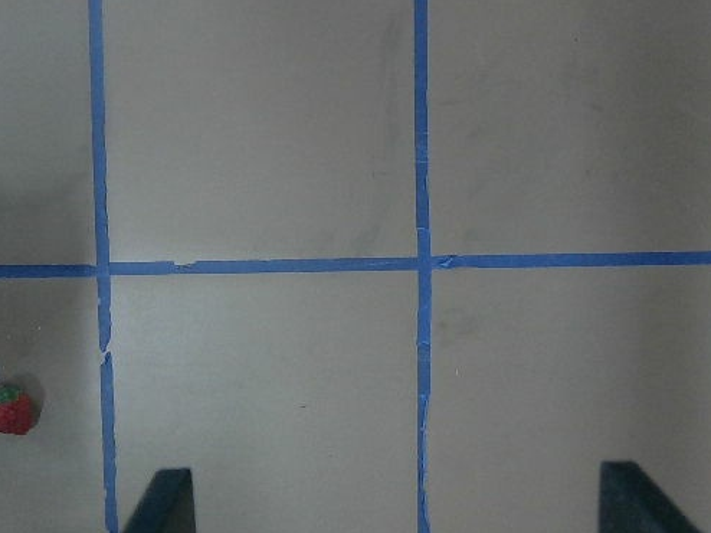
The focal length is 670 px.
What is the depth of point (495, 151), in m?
0.49
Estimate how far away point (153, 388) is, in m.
0.51
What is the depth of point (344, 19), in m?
0.49
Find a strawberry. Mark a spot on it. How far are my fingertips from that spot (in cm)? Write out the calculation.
Where the fingertips would meet: at (392, 482), depth ≈ 16.0 cm
Strawberry: at (9, 415), depth ≈ 48.6 cm
Ahead = object depth - fingertip depth = 48.6 - 16.0 = 32.6 cm
Right of the fingertips ≈ -25.4 cm
Down from the fingertips ≈ 6.9 cm
Distance = √(ahead² + right² + down²) = √(32.6² + (-25.4)² + 6.9²) = 41.9 cm
